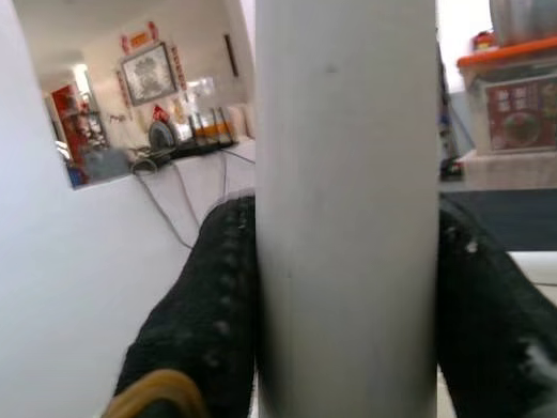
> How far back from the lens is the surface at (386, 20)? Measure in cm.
6.3 centimetres.
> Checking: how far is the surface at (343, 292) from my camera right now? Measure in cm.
6.9 centimetres.
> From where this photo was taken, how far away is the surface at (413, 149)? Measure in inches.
2.6 inches.
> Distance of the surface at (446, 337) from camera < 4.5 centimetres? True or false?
False.
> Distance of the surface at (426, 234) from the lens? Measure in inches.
2.8 inches.
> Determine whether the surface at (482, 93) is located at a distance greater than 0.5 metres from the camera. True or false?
True.
